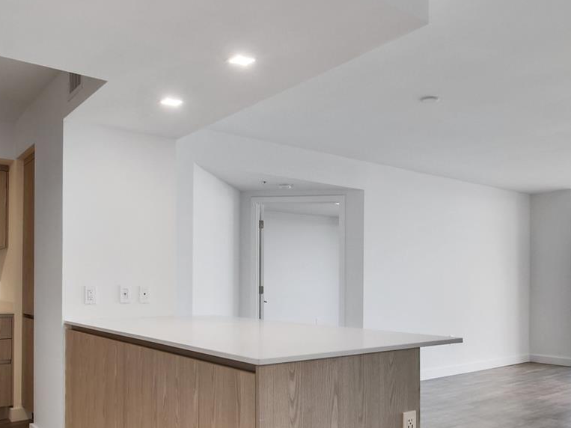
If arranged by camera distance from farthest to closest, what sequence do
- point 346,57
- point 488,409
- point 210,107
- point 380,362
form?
1. point 488,409
2. point 210,107
3. point 346,57
4. point 380,362

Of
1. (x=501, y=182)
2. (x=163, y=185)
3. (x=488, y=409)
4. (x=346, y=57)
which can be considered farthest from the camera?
(x=501, y=182)

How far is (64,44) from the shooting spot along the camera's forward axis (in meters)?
2.57

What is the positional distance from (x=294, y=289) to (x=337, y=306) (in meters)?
0.93

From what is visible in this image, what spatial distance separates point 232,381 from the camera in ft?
6.29

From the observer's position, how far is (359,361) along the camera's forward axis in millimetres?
1998

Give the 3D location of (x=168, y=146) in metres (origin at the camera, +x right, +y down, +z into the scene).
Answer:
(-0.77, -0.44, 4.03)

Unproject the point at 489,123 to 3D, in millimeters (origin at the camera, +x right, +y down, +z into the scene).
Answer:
(1656, -715, 4455)

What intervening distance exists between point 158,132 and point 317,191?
8.00ft

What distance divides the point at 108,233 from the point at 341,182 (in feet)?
9.04

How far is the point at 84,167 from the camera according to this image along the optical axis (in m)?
3.66

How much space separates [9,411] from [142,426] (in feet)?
9.30

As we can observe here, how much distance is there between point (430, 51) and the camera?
3.08 m

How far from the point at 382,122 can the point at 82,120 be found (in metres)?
2.19

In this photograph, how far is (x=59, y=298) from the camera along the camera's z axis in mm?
3580

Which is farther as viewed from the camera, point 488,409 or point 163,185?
point 488,409

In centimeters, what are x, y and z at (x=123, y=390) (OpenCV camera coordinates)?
(-78, 88, 280)

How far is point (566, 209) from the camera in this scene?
7389mm

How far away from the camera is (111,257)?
12.2 feet

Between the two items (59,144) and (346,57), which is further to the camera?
(59,144)

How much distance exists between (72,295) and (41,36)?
1.65m

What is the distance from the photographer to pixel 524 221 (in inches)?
307

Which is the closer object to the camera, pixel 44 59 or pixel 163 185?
pixel 44 59
